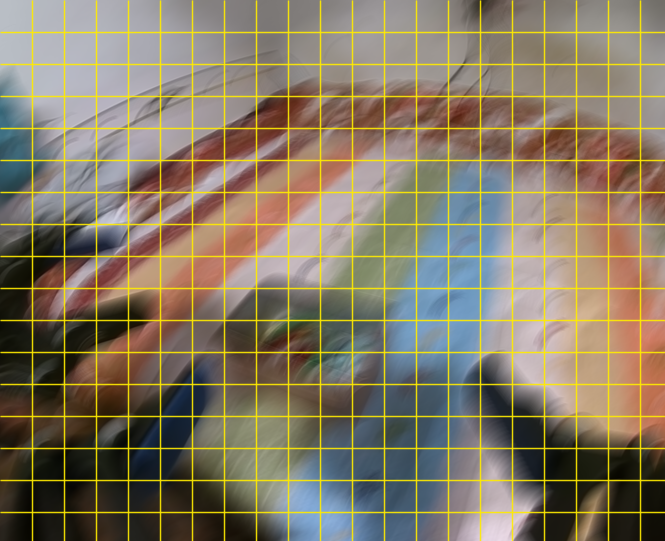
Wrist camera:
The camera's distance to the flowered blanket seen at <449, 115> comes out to 915mm.
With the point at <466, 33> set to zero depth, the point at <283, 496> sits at -583mm.
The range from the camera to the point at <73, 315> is 114mm.
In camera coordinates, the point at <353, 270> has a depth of 434mm.
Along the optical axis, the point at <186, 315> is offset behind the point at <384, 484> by 168mm.
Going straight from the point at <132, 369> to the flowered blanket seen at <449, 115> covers 1071mm.
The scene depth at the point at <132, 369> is 320mm.
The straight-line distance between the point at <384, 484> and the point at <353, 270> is 280mm.
